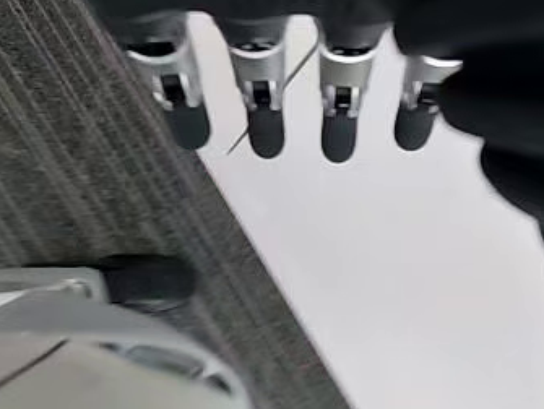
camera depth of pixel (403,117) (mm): 154
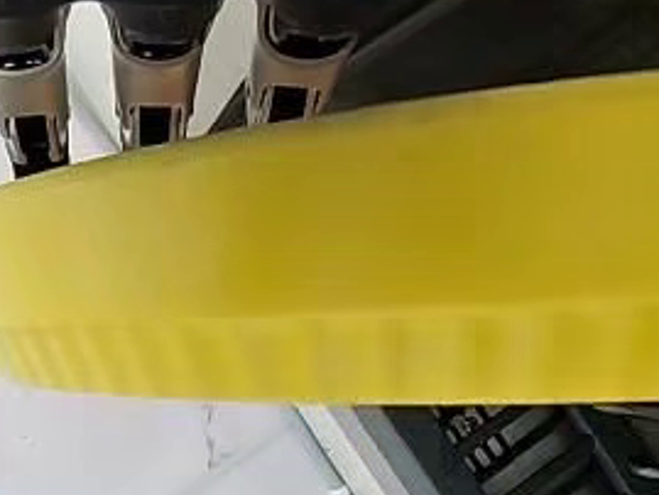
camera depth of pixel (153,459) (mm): 486
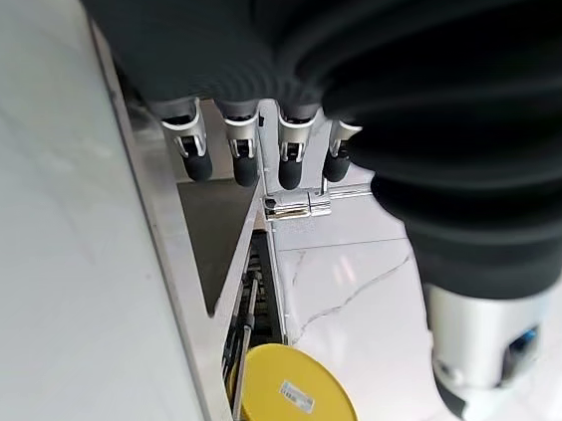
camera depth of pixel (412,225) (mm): 68
